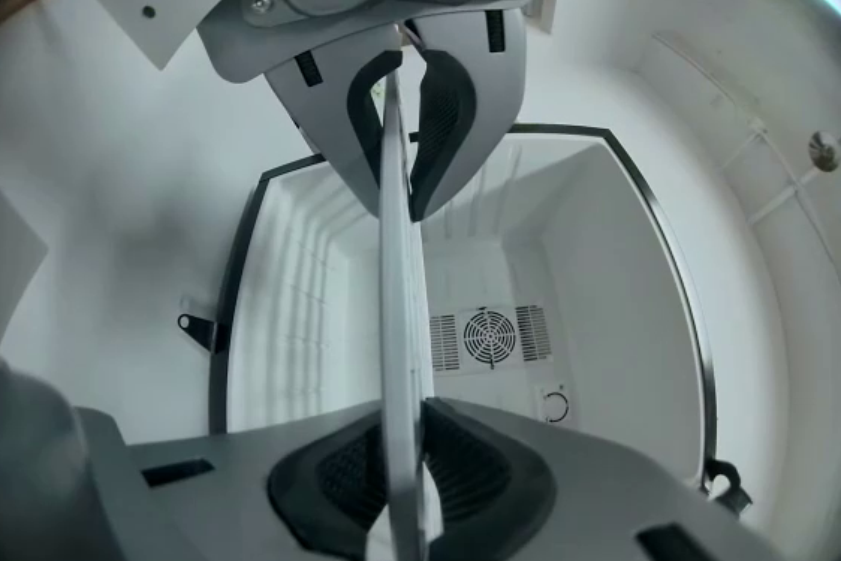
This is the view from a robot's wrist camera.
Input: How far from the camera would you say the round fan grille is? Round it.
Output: about 36 cm
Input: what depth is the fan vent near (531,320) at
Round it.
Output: about 36 cm
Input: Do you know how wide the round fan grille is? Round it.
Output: about 9 cm
